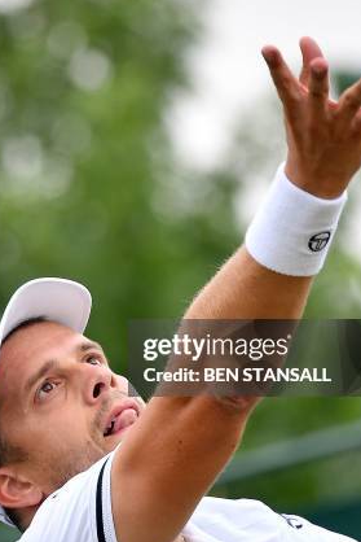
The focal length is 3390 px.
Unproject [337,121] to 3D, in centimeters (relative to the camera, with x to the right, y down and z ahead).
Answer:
(28, -27, 611)

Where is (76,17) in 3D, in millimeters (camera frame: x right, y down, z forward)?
(-1141, -2787, 37282)

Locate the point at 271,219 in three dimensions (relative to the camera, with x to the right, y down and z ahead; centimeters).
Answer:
(17, -10, 643)

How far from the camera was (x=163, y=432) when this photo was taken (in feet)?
21.2

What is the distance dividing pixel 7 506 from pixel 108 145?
23.8m

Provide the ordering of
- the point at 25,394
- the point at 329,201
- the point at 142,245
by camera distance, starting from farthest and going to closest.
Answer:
the point at 142,245 → the point at 25,394 → the point at 329,201

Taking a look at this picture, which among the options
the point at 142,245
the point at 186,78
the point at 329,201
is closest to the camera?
the point at 329,201

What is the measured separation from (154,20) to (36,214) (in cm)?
776

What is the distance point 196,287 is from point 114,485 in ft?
77.7

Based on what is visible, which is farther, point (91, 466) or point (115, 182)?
point (115, 182)

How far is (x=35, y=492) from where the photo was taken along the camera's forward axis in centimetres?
755

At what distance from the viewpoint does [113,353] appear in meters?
28.6

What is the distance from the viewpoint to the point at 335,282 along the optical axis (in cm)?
3091

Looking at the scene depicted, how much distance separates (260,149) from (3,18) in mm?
5095

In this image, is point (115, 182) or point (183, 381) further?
point (115, 182)

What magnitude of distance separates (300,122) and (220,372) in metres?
0.59

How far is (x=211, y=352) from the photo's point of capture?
6503 millimetres

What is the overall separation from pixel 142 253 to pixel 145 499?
2403cm

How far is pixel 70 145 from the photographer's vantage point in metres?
32.9

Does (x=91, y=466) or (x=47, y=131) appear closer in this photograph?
(x=91, y=466)

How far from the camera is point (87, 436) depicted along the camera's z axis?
294 inches

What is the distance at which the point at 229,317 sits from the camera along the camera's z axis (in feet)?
21.1

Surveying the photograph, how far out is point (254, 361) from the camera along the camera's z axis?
6538mm
